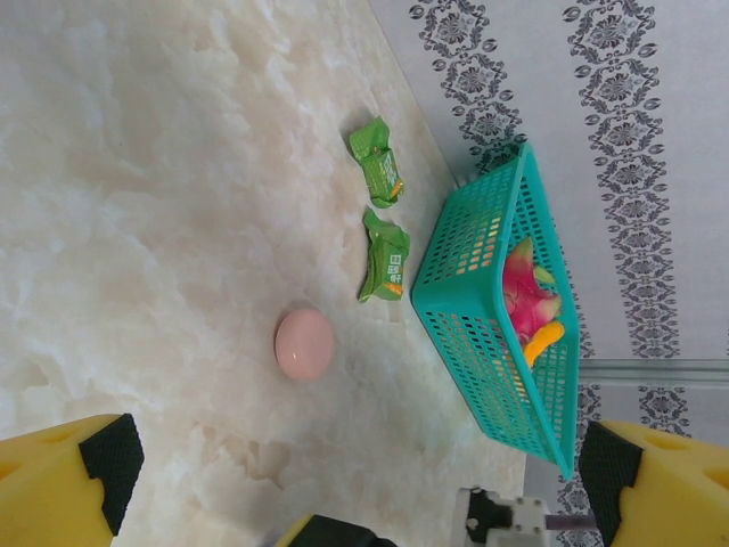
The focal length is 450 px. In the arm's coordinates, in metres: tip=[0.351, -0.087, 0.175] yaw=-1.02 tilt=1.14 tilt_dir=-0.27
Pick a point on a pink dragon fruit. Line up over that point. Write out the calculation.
Pink dragon fruit: pixel (532, 307)
Spot straight below the gripper: (19, 406)
Error right in the picture: about 0.434 m
Error up in the picture: about 0.088 m
Picture right, in the arm's axes = (cos(yaw), sin(yaw)) = (cos(-1.02), sin(-1.02)) = (0.523, -0.852)
Picture up, in the arm's axes = (-sin(yaw), cos(yaw)) = (0.852, 0.523)
Move = error right * picture right + error up * picture up = 0.434 * (0.523, -0.852) + 0.088 * (0.852, 0.523) = (0.302, -0.324) m
Target = tip + move = (0.351, -0.087) + (0.302, -0.324) = (0.653, -0.411) m
Length of the move = sqrt(0.302^2 + (-0.324)^2) = 0.443 m
Lined up before moving (within 0.02 m)? 0.443 >= 0.02, so no
